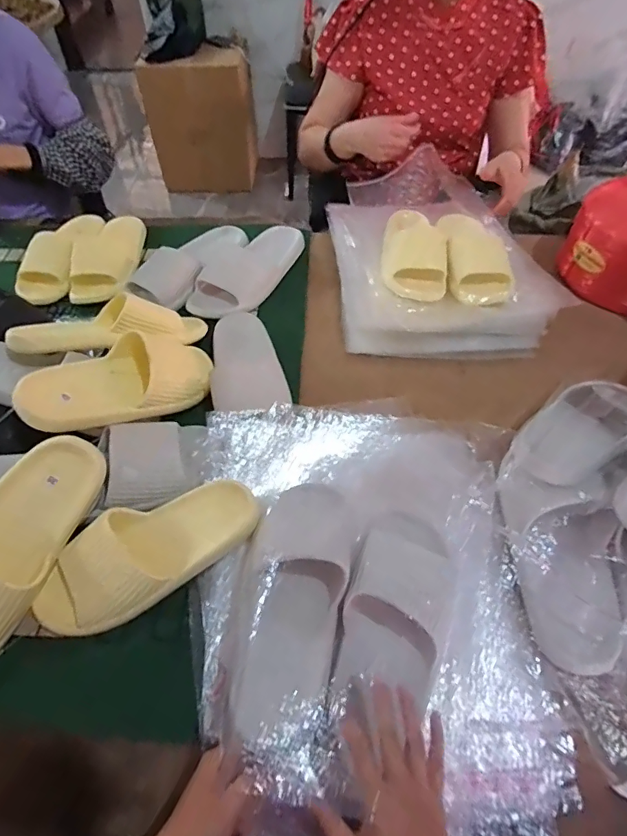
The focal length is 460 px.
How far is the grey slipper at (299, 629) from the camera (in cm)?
46.6
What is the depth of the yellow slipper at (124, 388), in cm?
60.2
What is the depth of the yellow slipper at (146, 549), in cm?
51.1
